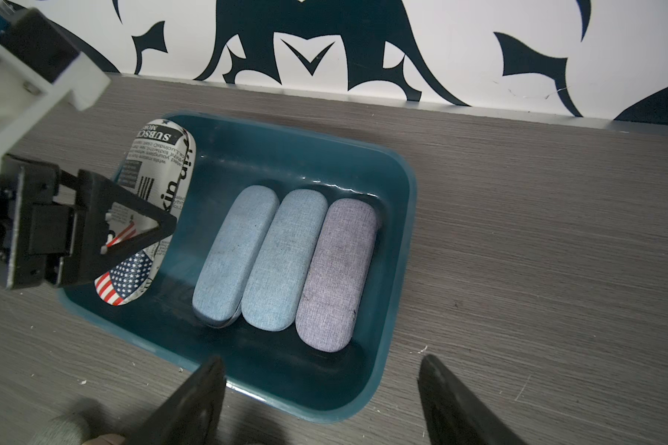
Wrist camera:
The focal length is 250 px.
> With pixel x increasing to the right, is the image centre's x minus the heathered light-blue oblong fabric case near (233, 254)'s x-coordinate negative or positive?
positive
> Hit the oblong newspaper-print case near (160, 161) from its left side, as seen in the image: would it move toward the picture's middle?
yes
